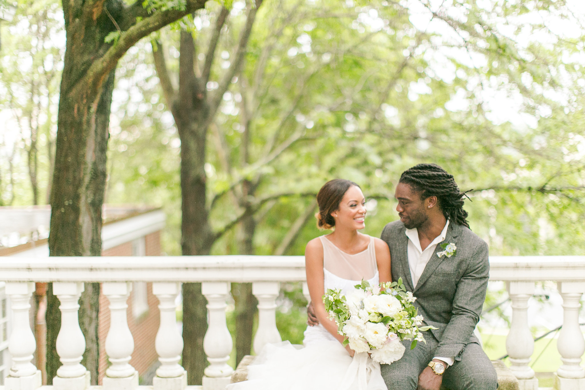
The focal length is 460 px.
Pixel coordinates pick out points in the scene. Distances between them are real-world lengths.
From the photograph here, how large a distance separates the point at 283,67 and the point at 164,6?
7029mm

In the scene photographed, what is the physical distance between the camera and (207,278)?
2.84 meters

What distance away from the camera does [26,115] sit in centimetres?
709

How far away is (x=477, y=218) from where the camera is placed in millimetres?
7668

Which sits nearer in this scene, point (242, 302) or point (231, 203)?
point (242, 302)

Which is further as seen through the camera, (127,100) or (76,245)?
(127,100)

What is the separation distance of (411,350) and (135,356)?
380 inches

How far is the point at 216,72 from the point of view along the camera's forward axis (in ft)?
34.4

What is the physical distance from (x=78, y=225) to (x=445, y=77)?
5.95 meters

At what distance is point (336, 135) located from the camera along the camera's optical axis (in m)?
7.53

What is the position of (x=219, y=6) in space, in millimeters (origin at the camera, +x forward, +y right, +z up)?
(7316, -1156, 3002)

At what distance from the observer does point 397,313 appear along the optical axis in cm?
234

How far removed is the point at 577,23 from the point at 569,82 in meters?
0.82

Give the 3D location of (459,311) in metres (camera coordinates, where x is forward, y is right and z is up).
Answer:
(2.66, 0.97, -0.68)

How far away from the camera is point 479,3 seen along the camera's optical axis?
4.75 m

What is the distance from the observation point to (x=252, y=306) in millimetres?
10344

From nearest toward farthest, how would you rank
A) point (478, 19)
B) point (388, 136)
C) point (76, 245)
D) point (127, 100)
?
point (76, 245) → point (478, 19) → point (388, 136) → point (127, 100)

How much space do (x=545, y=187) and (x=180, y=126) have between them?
16.3ft

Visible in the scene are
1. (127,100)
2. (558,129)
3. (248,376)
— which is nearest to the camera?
(248,376)

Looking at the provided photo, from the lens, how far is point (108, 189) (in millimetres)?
11367

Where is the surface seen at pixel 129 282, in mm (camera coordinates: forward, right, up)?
(2891, -1027, -554)

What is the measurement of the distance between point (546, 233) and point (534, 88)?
360 centimetres

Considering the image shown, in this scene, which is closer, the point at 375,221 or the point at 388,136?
the point at 388,136
